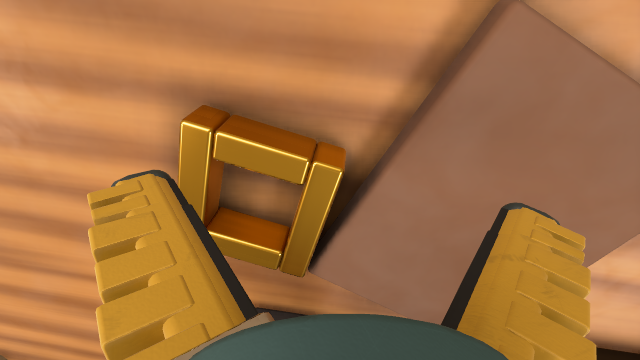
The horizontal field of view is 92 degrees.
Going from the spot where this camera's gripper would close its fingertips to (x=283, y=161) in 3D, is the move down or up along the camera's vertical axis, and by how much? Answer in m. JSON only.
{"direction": "up", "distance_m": 0.025}

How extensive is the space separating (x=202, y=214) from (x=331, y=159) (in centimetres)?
9.2

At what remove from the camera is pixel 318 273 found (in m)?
0.229

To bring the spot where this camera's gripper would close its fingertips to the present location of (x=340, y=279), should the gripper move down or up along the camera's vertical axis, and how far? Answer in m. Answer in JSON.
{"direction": "down", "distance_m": 0.058}

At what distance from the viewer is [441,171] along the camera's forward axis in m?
0.175

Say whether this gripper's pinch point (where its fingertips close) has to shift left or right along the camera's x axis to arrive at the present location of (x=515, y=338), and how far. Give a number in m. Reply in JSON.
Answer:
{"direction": "right", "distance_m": 0.034}

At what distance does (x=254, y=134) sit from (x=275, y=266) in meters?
0.096

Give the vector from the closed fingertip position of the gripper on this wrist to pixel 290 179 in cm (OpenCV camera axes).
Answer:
(-2.3, -1.5, 6.2)

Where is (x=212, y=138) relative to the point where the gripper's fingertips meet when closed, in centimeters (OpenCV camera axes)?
(-6.5, -3.8, 5.6)

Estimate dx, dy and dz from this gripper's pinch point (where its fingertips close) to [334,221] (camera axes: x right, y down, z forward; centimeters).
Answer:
(0.5, 1.5, 10.7)

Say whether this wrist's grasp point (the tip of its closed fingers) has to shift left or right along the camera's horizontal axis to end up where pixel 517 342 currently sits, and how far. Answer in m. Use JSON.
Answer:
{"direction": "right", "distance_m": 0.034}

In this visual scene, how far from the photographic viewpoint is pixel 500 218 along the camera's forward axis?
103 mm

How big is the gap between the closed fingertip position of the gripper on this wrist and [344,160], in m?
0.072

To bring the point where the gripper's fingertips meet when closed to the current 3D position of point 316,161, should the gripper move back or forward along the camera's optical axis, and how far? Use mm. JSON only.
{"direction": "forward", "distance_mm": 56}

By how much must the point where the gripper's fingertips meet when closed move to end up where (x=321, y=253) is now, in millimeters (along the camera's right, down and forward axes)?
(-5, 37, 103)

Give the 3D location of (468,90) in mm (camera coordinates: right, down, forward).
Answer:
(72, -43, 151)

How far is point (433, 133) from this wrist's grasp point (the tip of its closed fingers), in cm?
8.2

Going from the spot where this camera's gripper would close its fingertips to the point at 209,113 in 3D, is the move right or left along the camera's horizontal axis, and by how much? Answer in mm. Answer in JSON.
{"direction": "left", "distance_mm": 71}

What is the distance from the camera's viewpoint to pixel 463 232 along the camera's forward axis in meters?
0.195

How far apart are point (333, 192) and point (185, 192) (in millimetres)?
92
